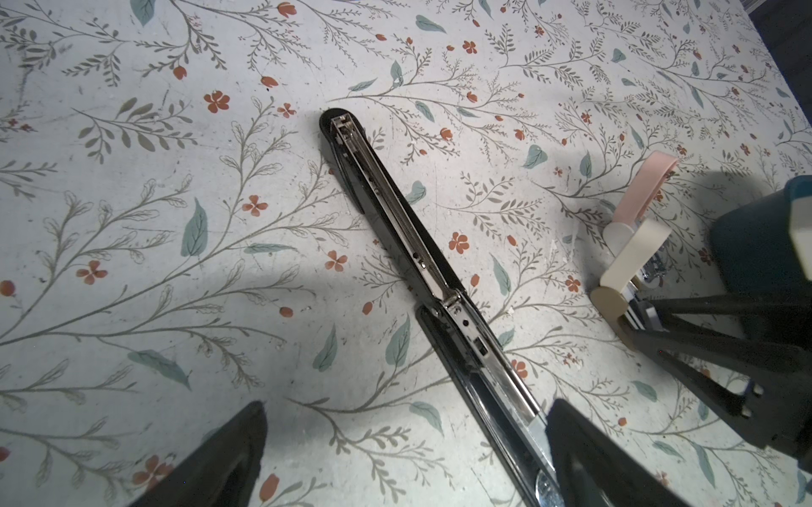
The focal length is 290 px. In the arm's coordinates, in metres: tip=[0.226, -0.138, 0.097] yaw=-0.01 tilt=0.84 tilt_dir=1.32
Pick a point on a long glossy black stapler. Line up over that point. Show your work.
Long glossy black stapler: at (395, 220)
Spot straight below the gripper: (367, 394)
Gap right in the image: about 0.010 m
Gap up in the image: about 0.097 m
Image right, in the arm's axes = (cos(yaw), sin(yaw)) = (cos(-0.01), sin(-0.01)) = (1.000, -0.010)
Image up, in the arm's axes = (-sin(yaw), cos(yaw)) = (0.010, 1.000)
Move = gap right * image right + gap up * image up = 0.010 * (1.000, -0.010) + 0.097 * (0.010, 1.000) = (0.011, 0.097) m
Goal = tip + move = (0.226, -0.138) + (0.011, 0.097) = (0.237, -0.041) m
Distance to move = sqrt(0.011^2 + 0.097^2) = 0.098 m
Already lined up (within 0.02 m)? 0.098 >= 0.02, so no
